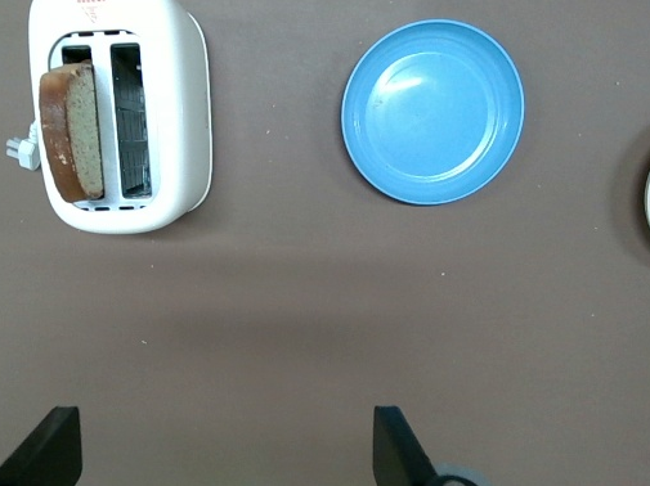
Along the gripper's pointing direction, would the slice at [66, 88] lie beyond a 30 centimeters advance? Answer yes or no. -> no
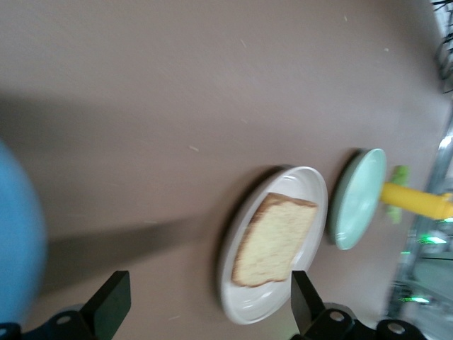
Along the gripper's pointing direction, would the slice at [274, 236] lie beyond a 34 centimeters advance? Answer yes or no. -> no
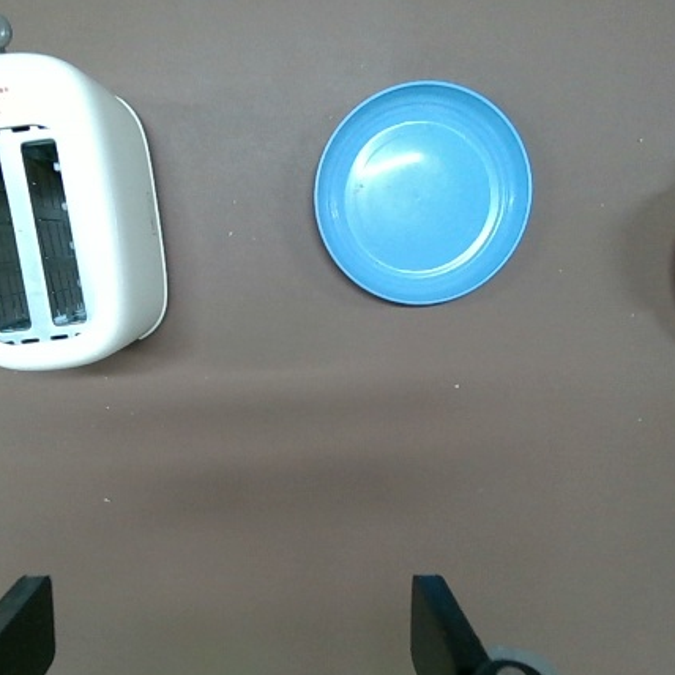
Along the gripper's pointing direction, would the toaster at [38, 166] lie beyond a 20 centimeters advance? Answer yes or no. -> yes
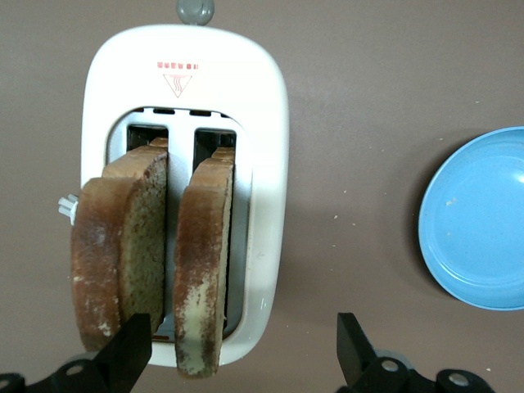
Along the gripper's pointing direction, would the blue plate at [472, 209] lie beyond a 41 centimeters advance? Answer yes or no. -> no
